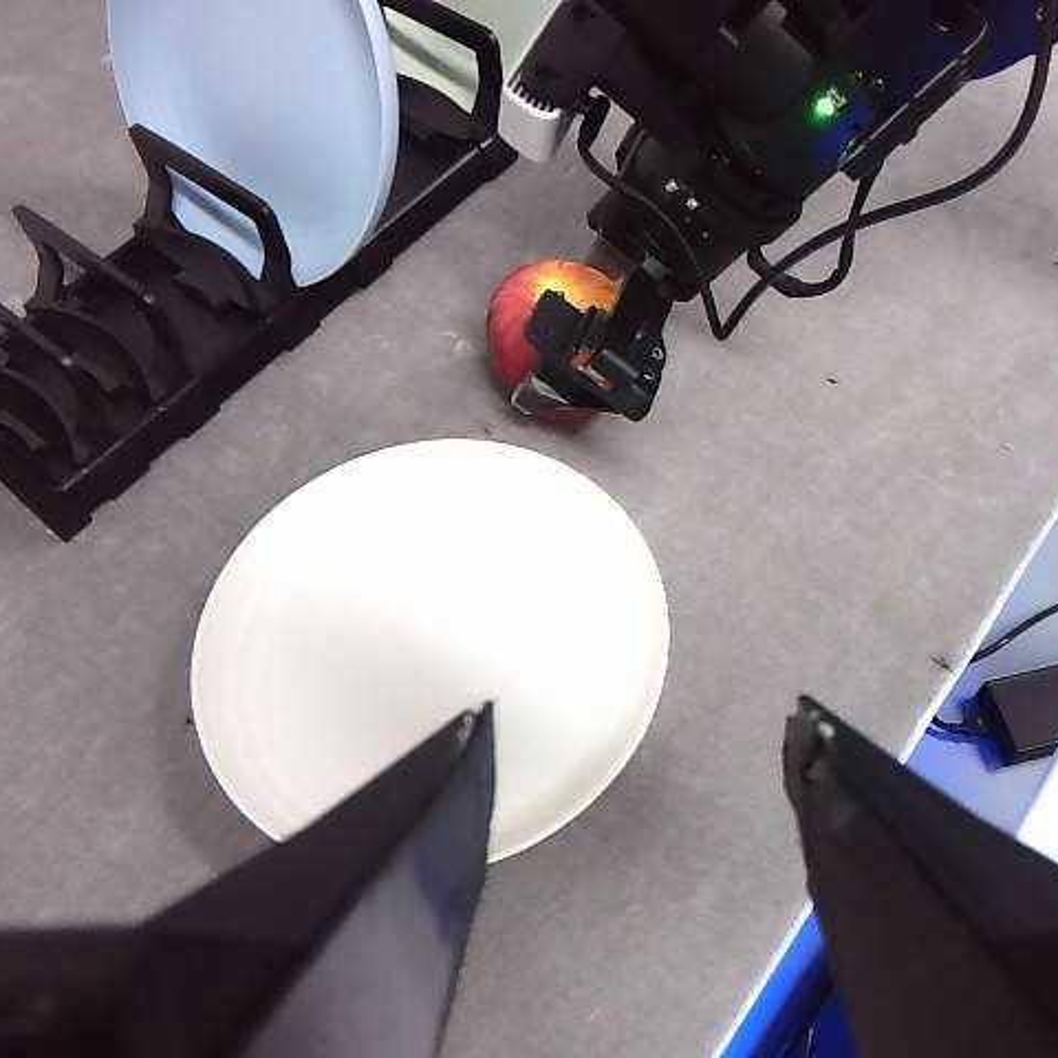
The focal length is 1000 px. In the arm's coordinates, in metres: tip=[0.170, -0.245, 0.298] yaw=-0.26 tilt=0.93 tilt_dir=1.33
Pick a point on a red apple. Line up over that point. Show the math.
Red apple: pixel (512, 327)
Where the gripper would land: (663, 1026)
Gap right in the image ≈ -0.066 m
Gap up in the image ≈ 0.286 m
Image right, in the arm's axes = (cos(yaw), sin(yaw)) = (cos(-0.26), sin(-0.26)) = (0.966, -0.257)
Image up, in the arm's axes = (-sin(yaw), cos(yaw)) = (0.257, 0.966)
Move = gap right × image right + gap up × image up = -0.066 × (0.966, -0.257) + 0.286 × (0.257, 0.966) = (0.010, 0.293) m
Goal = tip + move = (0.170, -0.245) + (0.010, 0.293) = (0.180, 0.048) m
Length of the move = √(0.010² + 0.293²) = 0.293 m
Lined up already (within 0.02 m)? 0.293 ≥ 0.02, so no
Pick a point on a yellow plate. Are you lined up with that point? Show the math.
Yellow plate: pixel (430, 640)
Where the gripper would land: (663, 1026)
Gap right in the image ≈ -0.101 m
Gap up in the image ≈ 0.153 m
Image right, in the arm's axes = (cos(yaw), sin(yaw)) = (cos(-0.26), sin(-0.26)) = (0.966, -0.257)
Image up, in the arm's axes = (-sin(yaw), cos(yaw)) = (0.257, 0.966)
Move = gap right × image right + gap up × image up = -0.101 × (0.966, -0.257) + 0.153 × (0.257, 0.966) = (-0.058, 0.174) m
Goal = tip + move = (0.170, -0.245) + (-0.058, 0.174) = (0.112, -0.071) m
Length of the move = √((-0.058)² + 0.174²) = 0.183 m
Lined up (within 0.02 m)? 0.183 ≥ 0.02, so no
